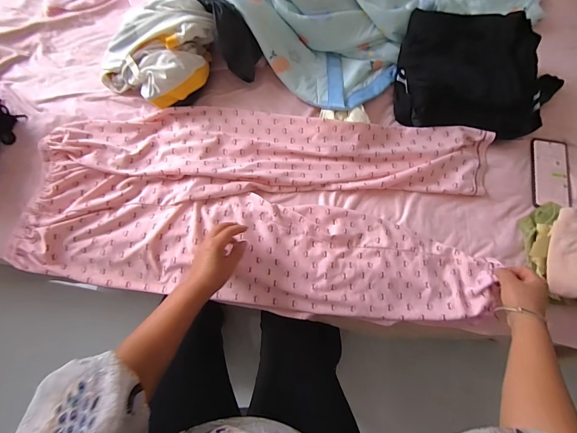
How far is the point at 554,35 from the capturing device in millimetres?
829

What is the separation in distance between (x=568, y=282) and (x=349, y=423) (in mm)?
456

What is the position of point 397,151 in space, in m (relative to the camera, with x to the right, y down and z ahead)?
(0.232, -0.138, 0.659)

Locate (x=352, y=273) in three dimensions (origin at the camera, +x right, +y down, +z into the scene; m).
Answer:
(0.119, 0.106, 0.582)

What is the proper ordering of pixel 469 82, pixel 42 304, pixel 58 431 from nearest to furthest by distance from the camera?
pixel 58 431 → pixel 469 82 → pixel 42 304

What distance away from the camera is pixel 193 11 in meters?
0.605

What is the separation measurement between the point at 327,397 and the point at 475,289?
338 mm

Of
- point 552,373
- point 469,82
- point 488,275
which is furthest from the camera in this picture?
point 469,82

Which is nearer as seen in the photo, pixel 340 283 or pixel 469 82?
pixel 340 283

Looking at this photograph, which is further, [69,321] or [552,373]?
[69,321]

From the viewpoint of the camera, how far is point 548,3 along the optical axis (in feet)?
2.843

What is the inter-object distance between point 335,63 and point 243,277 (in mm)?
544

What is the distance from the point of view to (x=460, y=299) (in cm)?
56.5

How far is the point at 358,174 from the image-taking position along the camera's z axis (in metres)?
0.651

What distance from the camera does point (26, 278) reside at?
1319mm

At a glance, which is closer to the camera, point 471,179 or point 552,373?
point 552,373

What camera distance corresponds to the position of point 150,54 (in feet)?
2.044

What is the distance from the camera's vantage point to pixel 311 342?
0.635 meters

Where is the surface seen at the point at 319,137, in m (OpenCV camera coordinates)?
(0.065, -0.167, 0.655)

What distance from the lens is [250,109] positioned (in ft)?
2.250

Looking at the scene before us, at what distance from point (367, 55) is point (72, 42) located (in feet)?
2.320

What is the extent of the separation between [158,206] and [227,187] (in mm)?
141

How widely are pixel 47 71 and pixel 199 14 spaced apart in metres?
0.398
